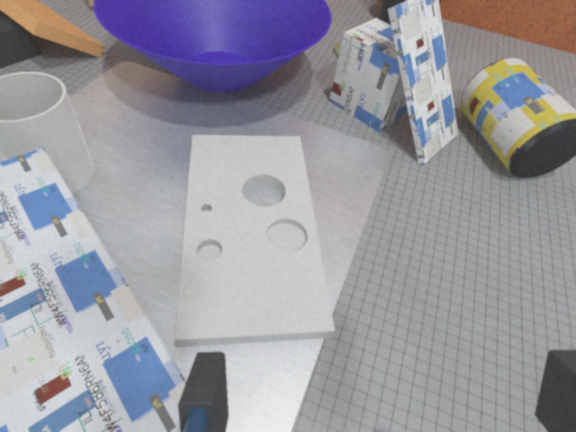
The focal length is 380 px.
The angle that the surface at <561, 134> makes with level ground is 90°.
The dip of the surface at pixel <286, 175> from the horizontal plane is 0°.
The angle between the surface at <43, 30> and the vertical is 0°.
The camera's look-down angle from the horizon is 51°.
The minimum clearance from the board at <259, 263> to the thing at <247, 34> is 5.4 cm.
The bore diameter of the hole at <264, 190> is 3.7 cm.
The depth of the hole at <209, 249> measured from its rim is 0.8 cm.
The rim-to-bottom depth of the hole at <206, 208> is 0.8 cm.
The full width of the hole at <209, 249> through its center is 1.9 cm.
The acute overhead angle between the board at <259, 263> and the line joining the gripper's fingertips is 85°.
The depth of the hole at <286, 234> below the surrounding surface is 0.7 cm.
